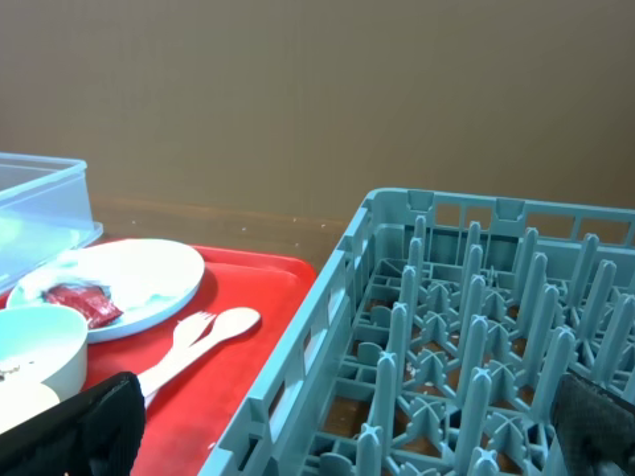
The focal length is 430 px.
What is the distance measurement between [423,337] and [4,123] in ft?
2.529

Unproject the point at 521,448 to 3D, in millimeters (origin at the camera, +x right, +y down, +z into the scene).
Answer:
(131, 135, 264)

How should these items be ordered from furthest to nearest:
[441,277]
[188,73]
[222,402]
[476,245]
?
1. [188,73]
2. [441,277]
3. [476,245]
4. [222,402]

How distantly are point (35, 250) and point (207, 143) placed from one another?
262mm

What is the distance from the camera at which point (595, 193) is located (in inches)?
20.70

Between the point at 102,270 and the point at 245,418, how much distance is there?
343 mm

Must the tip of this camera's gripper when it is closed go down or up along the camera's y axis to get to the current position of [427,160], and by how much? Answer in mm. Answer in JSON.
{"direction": "up", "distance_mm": 139}

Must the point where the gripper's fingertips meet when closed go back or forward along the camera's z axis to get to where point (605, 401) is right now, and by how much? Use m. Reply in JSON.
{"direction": "back", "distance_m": 0.021}

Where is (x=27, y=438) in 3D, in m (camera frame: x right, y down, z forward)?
(-0.043, 0.030, 0.067)

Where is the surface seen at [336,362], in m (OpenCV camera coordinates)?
(0.015, 0.096, 0.330)

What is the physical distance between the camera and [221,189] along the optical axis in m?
0.682

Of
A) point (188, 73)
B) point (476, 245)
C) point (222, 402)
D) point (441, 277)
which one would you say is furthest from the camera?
point (188, 73)

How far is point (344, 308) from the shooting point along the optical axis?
0.346m

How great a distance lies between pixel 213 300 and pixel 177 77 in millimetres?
351

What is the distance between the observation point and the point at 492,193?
1.849 ft

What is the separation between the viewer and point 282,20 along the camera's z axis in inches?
21.73

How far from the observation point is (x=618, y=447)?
0.070 m

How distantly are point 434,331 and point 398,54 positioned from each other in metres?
0.348

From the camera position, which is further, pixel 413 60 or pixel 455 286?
pixel 413 60

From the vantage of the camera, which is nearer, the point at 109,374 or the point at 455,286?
the point at 109,374

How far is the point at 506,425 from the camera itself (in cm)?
26.6

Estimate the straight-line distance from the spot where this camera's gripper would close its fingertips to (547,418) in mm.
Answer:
259

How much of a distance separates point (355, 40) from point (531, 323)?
1.288ft

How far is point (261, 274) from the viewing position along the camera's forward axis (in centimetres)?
50.3

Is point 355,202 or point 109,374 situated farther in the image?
point 355,202

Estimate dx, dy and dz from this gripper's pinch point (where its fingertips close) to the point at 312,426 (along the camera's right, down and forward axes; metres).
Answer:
(-0.009, 0.090, 0.188)

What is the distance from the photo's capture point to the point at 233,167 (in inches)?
25.97
